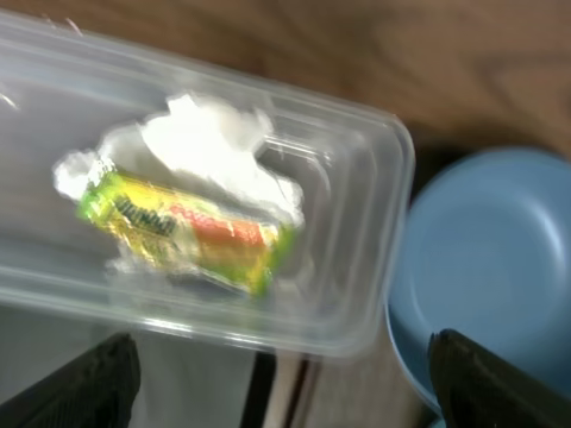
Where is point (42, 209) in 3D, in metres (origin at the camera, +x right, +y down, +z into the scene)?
(-0.177, -0.003, 0.277)

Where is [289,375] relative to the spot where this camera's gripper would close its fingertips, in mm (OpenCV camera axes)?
(5, 94, 211)

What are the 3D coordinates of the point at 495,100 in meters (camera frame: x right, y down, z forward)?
(0.181, -0.098, 0.334)

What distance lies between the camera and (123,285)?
0.782ft

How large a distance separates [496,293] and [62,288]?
12.93 inches

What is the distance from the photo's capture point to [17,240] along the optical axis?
0.274 m

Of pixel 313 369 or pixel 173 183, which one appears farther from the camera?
pixel 313 369

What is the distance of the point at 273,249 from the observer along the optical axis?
0.901 ft

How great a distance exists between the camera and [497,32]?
1.095 feet

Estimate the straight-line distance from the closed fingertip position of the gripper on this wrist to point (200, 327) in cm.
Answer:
11.1

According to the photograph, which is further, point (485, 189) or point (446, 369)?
point (485, 189)

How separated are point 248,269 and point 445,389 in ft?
0.638

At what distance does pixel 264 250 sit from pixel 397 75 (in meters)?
0.183

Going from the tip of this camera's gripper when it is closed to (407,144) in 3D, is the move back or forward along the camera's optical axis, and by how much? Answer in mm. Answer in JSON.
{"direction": "forward", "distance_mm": 113}

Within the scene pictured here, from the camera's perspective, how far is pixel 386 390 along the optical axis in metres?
0.319

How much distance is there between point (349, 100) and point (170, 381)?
0.261 meters

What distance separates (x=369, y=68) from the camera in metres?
0.317

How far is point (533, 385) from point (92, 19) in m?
0.337

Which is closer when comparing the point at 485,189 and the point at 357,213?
the point at 357,213

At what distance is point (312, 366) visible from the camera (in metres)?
0.309

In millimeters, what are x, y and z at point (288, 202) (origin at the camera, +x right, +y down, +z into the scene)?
(2, -8, 277)

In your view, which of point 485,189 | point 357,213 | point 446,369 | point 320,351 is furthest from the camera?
point 485,189

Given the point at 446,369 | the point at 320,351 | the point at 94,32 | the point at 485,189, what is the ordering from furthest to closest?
the point at 485,189
the point at 94,32
the point at 320,351
the point at 446,369

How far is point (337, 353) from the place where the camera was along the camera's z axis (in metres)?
0.206

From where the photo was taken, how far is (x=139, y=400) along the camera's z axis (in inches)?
11.41

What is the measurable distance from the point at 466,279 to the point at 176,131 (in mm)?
262

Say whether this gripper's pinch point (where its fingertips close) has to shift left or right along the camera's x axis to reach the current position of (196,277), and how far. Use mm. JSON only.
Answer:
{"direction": "left", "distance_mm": 59}
